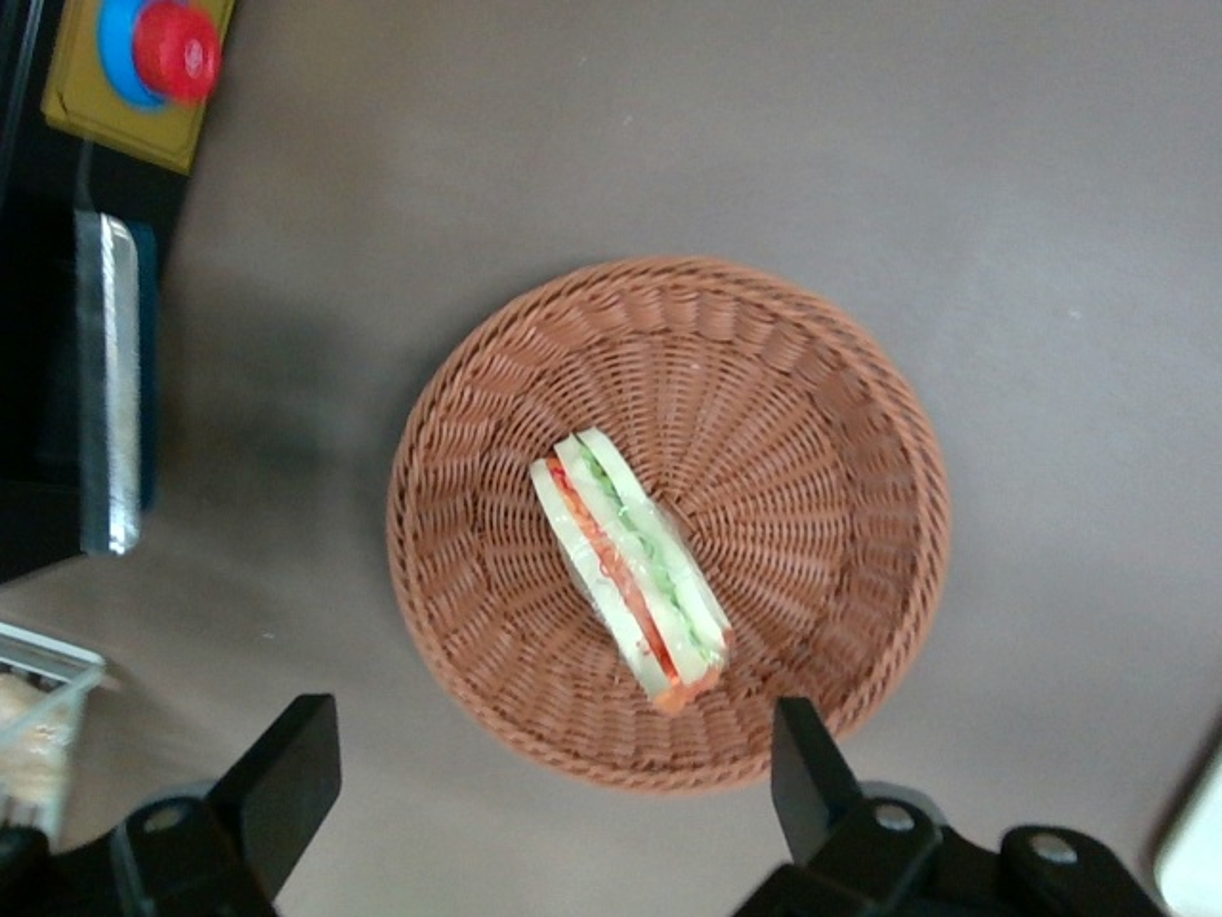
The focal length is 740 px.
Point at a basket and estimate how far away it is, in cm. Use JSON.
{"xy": [841, 402], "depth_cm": 39.4}
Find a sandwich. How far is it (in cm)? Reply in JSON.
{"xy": [631, 566], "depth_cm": 35.6}
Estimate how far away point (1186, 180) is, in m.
0.390
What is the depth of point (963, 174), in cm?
39.5
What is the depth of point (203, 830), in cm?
10.3
